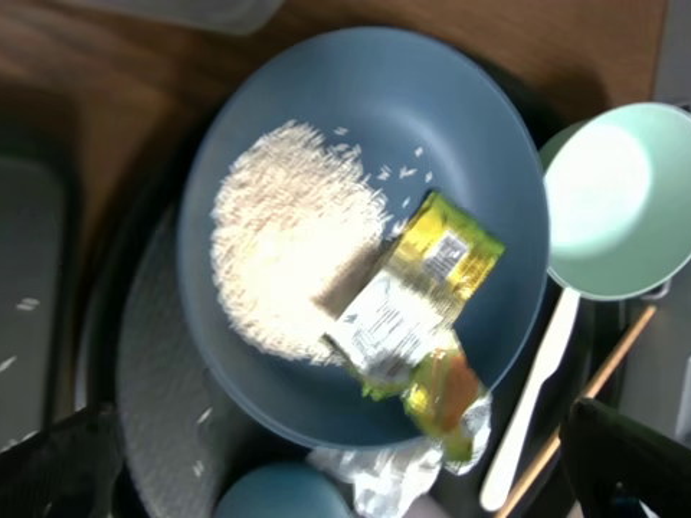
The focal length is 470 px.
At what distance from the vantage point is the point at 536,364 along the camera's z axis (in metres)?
0.329

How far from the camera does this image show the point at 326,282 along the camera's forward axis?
0.255m

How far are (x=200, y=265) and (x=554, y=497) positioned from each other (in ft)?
0.988

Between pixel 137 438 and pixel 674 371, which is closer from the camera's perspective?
pixel 137 438

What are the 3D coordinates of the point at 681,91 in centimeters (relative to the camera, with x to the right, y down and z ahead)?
(25.8, -12.9, 35.6)

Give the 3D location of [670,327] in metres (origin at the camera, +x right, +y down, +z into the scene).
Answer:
(0.236, 0.050, 0.337)

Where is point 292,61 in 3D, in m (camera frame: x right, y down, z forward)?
(-0.024, -0.091, 0.214)

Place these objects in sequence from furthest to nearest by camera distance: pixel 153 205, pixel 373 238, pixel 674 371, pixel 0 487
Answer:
pixel 674 371 > pixel 373 238 > pixel 153 205 > pixel 0 487

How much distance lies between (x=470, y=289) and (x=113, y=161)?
0.658ft

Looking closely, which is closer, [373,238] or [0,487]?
[0,487]

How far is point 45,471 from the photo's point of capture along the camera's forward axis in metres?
0.071

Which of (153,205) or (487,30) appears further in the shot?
(487,30)

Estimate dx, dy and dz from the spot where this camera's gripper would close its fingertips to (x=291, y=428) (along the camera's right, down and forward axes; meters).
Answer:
(-0.024, 0.046, 0.126)

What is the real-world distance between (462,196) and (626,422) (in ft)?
0.701

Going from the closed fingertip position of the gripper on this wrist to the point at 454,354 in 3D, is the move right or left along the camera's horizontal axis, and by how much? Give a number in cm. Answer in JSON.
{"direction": "right", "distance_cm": 6.3}

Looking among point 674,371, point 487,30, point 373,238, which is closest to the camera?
point 373,238

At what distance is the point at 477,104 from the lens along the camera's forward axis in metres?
0.249

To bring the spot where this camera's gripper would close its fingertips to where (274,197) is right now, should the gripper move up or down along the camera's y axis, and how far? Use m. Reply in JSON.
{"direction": "up", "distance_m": 0.065}

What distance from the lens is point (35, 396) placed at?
0.207 m

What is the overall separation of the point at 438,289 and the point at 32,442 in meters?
0.217

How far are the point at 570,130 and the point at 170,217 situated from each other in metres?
0.230

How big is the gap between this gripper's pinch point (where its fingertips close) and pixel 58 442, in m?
0.050

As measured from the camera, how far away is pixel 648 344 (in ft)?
1.142

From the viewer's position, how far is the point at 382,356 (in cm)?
24.5

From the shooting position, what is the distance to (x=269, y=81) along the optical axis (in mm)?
213

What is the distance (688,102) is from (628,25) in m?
0.075

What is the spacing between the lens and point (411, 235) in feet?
0.892
